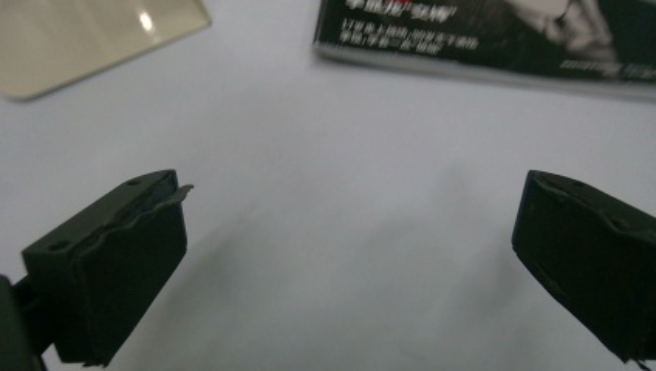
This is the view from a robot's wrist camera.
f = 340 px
How far is it from pixel (x=342, y=27) over to pixel (x=232, y=228)? In m, please.
0.100m
How far is it from pixel (x=506, y=241) over to pixel (x=591, y=45)? In m, please.
0.109m
How far is it from pixel (x=263, y=22) over to pixel (x=567, y=99)? In m, please.
0.140m
How much distance separates the camera from pixel (x=232, y=228)? In m, please.
0.116m
Is pixel (x=132, y=348) nearer than 0.044m to the camera or not?
no
Is pixel (x=506, y=241) nearer the camera than pixel (x=342, y=27), or is it the reverse?
pixel (x=506, y=241)
the camera and pixel (x=263, y=22) more than 0.09m apart?
yes
